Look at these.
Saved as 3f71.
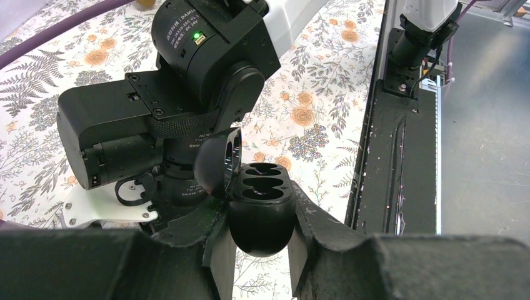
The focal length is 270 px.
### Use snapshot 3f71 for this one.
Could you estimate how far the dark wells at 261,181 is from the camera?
Roughly 12.7cm from the viewpoint.

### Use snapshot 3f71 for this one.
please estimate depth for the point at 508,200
Looks like 43.9cm.

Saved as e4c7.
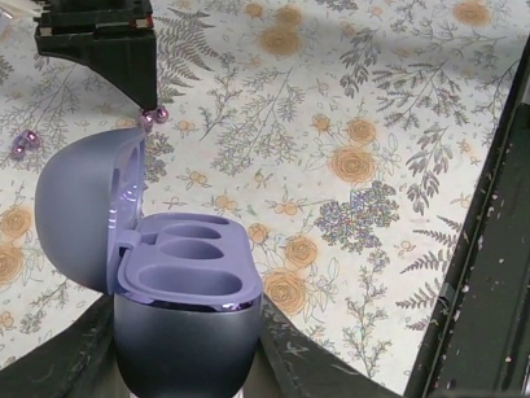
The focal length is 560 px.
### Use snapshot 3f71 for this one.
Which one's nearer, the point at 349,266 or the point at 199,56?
The point at 349,266, it seems.

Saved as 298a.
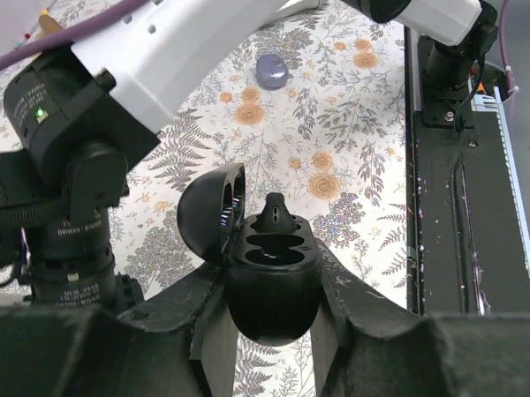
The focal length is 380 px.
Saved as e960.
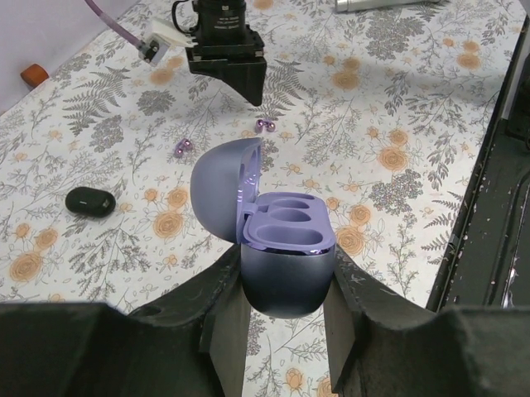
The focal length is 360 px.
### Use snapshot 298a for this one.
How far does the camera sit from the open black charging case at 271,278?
About 8.7cm.

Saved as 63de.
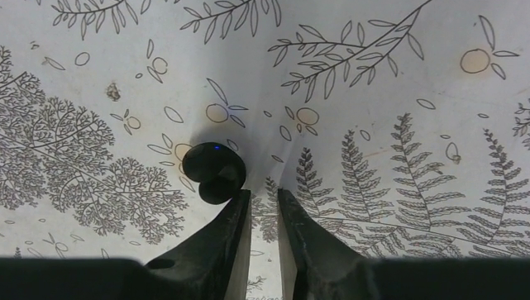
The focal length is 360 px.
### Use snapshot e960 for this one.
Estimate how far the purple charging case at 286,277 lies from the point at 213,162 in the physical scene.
That's roughly 4.6cm.

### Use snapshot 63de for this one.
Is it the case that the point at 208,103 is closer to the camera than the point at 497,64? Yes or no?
no

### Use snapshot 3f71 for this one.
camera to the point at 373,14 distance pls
65.1cm, roughly.

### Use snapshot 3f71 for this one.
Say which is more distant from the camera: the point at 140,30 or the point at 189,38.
The farther one is the point at 140,30.

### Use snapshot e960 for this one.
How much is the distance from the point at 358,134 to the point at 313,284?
Looks like 47.0cm.

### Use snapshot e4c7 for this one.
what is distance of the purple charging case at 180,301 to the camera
It's 9.1cm away.

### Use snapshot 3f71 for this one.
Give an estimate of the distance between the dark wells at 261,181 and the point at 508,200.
Just about 51.3cm.

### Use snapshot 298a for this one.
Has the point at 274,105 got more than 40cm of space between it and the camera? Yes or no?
yes

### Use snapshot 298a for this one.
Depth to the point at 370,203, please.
Roughly 49.1cm.

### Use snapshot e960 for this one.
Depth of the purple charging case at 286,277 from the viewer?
The depth is 9.5cm.

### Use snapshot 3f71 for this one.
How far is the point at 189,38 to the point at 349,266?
They're about 17.6cm apart.

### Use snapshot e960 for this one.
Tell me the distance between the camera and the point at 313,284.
The point at 313,284 sits about 9.6cm away.

